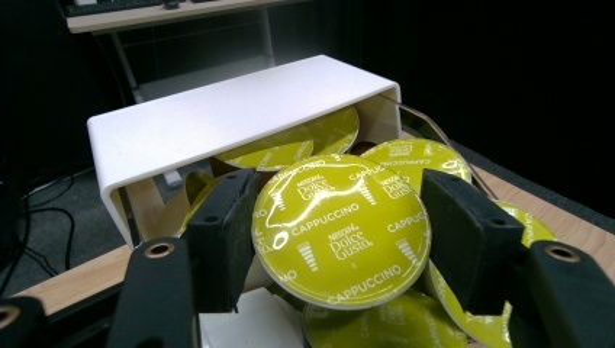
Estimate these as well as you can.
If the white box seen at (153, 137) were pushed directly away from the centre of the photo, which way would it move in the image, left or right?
left

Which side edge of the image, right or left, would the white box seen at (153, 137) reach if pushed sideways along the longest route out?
right

